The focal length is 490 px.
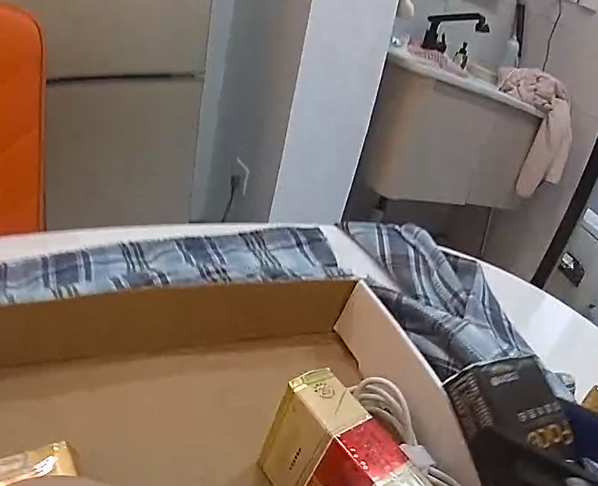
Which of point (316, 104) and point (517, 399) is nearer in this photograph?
point (517, 399)

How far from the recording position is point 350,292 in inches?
11.62

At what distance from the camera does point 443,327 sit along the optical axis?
28.9cm

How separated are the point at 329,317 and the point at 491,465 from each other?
158 millimetres

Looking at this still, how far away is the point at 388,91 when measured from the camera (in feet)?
4.455

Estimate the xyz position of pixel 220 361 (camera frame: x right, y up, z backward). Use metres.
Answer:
(-0.043, -0.065, -0.260)

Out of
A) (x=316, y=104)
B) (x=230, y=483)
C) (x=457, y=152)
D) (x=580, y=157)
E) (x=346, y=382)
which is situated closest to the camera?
(x=230, y=483)

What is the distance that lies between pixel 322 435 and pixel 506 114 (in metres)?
1.559

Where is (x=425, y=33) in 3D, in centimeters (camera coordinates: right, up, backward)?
(50.0, 80.0, -168.3)

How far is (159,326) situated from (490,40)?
2020mm

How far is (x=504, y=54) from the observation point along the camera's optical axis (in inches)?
71.99

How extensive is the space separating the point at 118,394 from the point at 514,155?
5.522 feet

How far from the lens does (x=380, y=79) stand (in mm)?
1234

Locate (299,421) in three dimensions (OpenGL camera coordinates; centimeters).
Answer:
(0.1, -6.9, -18.3)

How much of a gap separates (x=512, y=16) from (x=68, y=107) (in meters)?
1.828

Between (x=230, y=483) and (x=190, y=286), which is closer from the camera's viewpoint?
(x=230, y=483)

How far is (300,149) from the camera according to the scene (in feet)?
4.082

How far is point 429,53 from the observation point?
1.590 meters

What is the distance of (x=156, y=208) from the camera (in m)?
1.061

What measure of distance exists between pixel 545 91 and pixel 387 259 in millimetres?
1495

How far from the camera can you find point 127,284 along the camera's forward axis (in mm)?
298

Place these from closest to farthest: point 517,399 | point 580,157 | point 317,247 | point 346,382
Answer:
point 517,399 → point 346,382 → point 317,247 → point 580,157

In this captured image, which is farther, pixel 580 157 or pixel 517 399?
pixel 580 157
